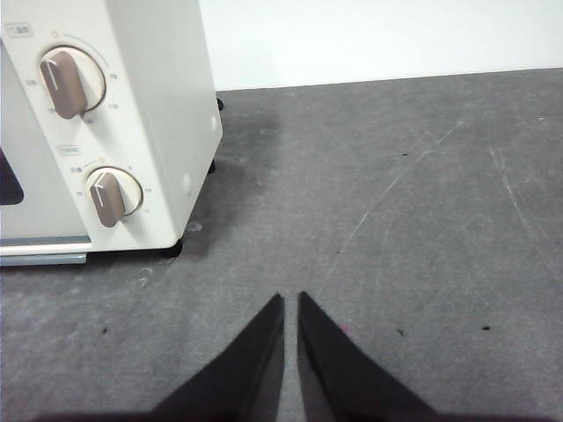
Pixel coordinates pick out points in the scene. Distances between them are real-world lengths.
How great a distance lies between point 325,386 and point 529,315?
9.20 inches

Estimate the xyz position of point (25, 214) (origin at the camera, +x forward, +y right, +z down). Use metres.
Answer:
(0.284, -0.187, 0.003)

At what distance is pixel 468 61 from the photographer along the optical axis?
65.7 cm

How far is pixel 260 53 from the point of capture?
0.655 meters

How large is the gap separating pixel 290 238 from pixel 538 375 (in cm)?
19.1

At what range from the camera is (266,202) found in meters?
0.385

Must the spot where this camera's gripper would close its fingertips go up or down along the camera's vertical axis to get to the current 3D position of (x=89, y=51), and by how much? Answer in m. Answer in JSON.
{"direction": "up", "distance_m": 0.116}

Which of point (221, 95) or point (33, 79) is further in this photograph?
point (221, 95)

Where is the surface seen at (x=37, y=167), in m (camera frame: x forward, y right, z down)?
(0.261, -0.164, -0.028)

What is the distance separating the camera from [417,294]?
0.898 ft

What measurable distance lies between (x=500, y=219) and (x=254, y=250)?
20.8cm

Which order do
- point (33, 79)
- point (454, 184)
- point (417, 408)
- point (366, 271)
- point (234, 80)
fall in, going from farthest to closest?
point (234, 80) > point (454, 184) > point (366, 271) > point (33, 79) > point (417, 408)

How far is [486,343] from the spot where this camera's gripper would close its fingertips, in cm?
17.1

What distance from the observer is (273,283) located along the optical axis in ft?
0.961

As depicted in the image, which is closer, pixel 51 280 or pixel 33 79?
pixel 33 79

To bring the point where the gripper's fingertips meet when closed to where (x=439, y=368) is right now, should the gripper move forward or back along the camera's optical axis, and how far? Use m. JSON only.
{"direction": "forward", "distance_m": 0.103}

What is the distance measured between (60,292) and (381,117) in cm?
43.0

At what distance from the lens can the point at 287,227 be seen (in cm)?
35.0

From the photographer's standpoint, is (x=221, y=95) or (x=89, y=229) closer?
(x=89, y=229)

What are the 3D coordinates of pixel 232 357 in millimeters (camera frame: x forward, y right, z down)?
(83, -12, 31)

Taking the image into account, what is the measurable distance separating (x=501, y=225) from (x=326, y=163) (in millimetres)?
186

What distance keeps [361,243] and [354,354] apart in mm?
245

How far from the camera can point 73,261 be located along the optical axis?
0.302m

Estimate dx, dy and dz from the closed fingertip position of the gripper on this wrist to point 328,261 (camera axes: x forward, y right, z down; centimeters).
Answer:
(18.5, 3.0, 1.1)

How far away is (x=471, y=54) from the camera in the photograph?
0.649 metres

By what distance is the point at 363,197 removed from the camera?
381 millimetres

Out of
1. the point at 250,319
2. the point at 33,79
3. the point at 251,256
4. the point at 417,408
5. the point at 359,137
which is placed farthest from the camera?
the point at 359,137
